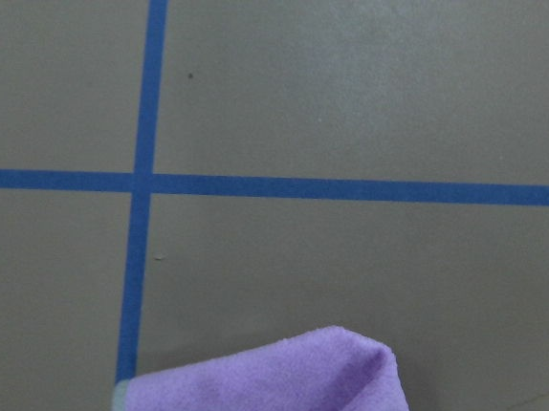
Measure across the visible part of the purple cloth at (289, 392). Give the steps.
Physical size ~ 12.2 cm
Endpoints: (116, 392), (402, 392)
Size in the image = 402 - 116 = 286 px
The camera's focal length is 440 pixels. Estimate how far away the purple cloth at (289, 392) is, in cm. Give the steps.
Depth = focal length * physical size / size in the image = 440 * 12.2 / 286 = 18.8 cm
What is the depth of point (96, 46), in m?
0.230
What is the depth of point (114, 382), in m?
0.216
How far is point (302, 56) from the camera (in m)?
0.225
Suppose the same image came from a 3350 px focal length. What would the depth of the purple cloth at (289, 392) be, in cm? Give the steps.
Depth = focal length * physical size / size in the image = 3350 * 12.2 / 286 = 142.9 cm
